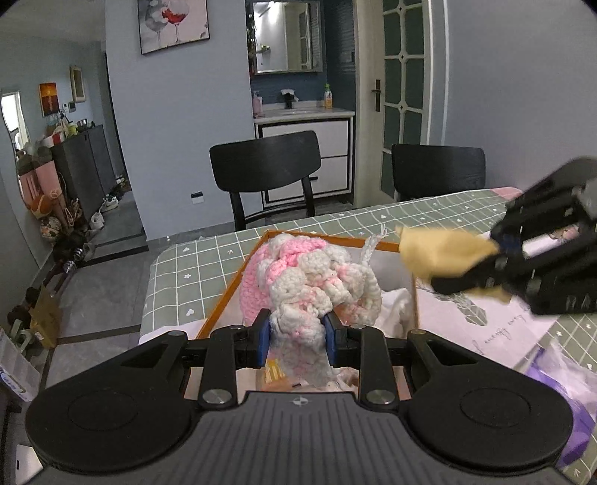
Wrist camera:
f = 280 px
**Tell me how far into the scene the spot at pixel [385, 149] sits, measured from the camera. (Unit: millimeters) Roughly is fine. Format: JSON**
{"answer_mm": 1874}

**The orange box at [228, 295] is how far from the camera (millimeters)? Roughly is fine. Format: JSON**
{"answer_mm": 285}

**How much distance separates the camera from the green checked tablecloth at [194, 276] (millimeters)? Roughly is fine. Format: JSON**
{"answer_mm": 477}

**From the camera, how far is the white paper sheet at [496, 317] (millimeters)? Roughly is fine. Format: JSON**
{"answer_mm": 355}

